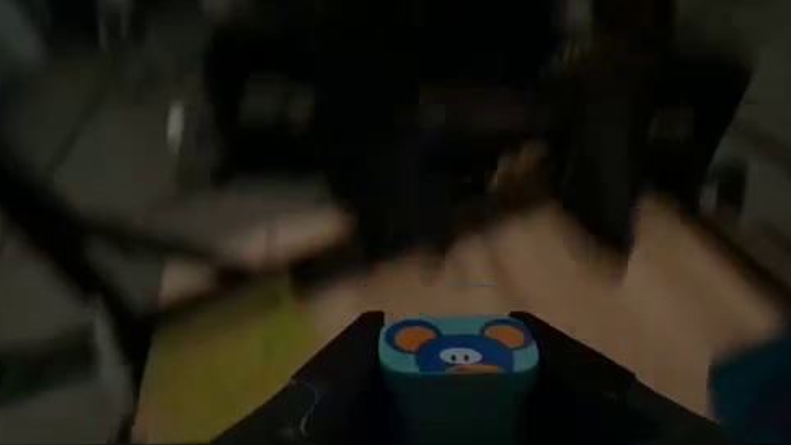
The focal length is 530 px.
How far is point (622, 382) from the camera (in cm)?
7.4
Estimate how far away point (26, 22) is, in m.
4.85
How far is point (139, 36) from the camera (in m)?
5.27
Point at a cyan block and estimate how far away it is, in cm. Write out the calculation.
Position in the image: (454, 388)
Endpoints: (385, 425), (525, 425)
Size in pixels = 525 - 385 = 140 px
True size: about 2.2 cm
Distance from the camera = focal length * true size / size in pixels = 530 * 2.2 / 140 = 8.3 cm
